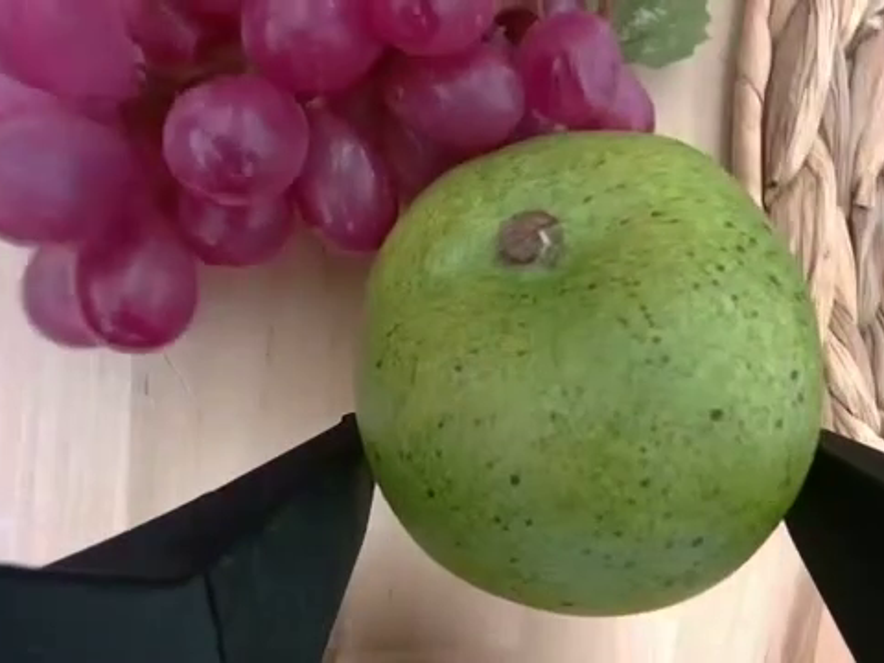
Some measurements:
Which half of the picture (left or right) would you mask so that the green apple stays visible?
Left.
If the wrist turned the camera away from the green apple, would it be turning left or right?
Left.
